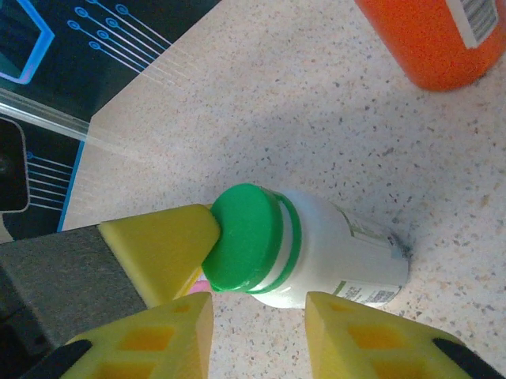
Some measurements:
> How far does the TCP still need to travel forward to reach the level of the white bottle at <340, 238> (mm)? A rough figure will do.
32
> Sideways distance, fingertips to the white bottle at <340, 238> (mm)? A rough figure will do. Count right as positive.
32
